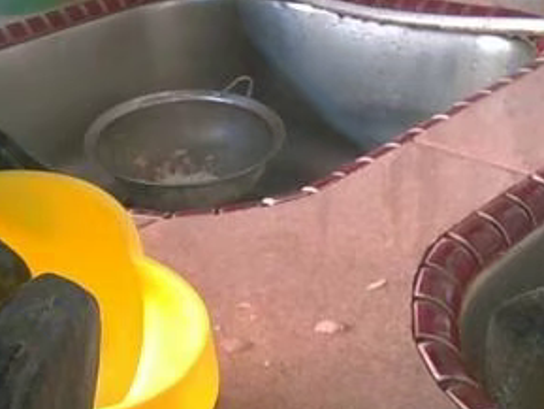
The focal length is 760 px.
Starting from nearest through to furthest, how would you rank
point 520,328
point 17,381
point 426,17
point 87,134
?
point 17,381
point 520,328
point 426,17
point 87,134

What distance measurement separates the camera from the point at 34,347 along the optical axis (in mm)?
77

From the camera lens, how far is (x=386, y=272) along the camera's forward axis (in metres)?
0.28

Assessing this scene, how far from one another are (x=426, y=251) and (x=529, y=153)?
0.10m

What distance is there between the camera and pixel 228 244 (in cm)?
30.5

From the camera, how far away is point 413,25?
57.9 centimetres

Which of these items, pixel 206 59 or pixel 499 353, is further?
pixel 206 59

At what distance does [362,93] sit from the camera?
2.111 feet

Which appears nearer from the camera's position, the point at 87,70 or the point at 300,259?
the point at 300,259

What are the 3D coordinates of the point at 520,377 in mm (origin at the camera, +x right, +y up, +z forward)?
(31, -21, 93)

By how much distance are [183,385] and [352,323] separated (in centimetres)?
10.6

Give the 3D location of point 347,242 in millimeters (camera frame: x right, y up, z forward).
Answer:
(30, -15, 298)

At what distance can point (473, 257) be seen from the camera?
0.29 meters

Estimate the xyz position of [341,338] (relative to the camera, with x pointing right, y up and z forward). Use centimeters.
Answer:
(2.3, -4.4, 24.7)

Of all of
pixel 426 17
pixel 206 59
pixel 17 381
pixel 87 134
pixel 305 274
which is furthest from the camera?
pixel 206 59

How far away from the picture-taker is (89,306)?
0.10 m

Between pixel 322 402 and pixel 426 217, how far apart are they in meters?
0.11

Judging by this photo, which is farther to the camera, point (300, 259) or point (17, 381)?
point (300, 259)

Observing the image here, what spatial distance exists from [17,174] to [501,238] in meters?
0.19

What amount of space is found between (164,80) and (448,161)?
0.44 meters

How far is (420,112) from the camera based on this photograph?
60.6 centimetres

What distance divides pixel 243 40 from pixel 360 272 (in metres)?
0.48

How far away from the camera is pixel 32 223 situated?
0.695 ft
